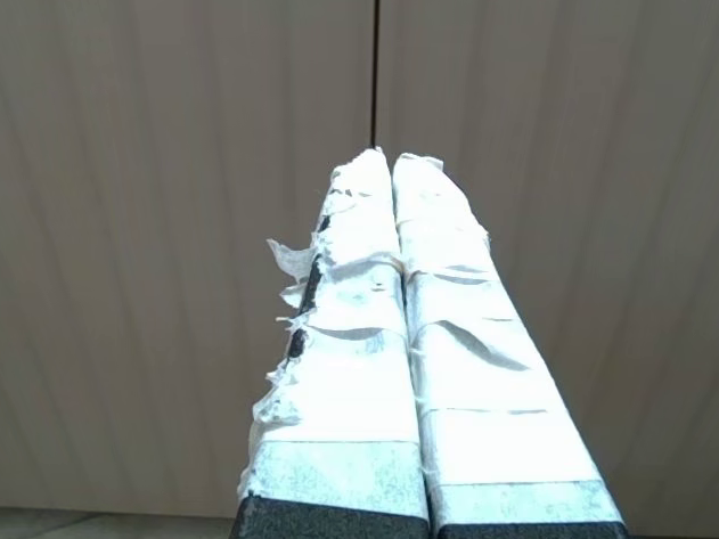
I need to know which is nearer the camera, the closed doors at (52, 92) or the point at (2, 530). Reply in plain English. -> That's the closed doors at (52, 92).
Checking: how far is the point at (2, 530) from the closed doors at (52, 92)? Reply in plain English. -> Straight line: 23.9 inches.
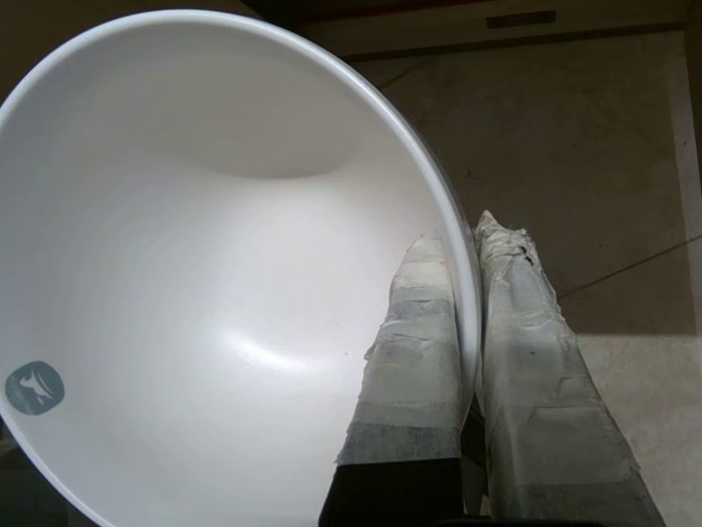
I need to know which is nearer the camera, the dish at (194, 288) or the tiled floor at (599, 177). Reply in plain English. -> That's the dish.
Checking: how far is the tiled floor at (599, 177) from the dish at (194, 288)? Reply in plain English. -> Straight line: 22.7 inches.
